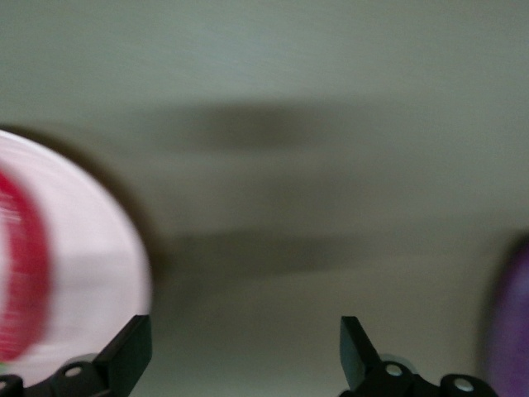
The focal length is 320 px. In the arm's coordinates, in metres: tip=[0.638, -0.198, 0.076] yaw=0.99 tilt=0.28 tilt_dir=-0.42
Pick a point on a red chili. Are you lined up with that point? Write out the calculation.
Red chili: at (25, 314)
Going straight down, the gripper lands at: (247, 244)
Offset right in the image ≈ -0.168 m
Offset up in the image ≈ -0.042 m
Image right, in the arm's axes = (cos(yaw), sin(yaw)) = (cos(0.99), sin(0.99)) = (0.549, 0.836)
Image up, in the arm's axes = (-sin(yaw), cos(yaw)) = (-0.836, 0.549)
Move = offset right × image right + offset up × image up = -0.168 × (0.549, 0.836) + (-0.042) × (-0.836, 0.549) = (-0.057, -0.164) m
New position = tip + move = (0.638, -0.198) + (-0.057, -0.164) = (0.581, -0.362) m
Length of the move = √((-0.057)² + (-0.164)²) = 0.174 m
Lined up (within 0.02 m)? 0.174 ≥ 0.02, so no
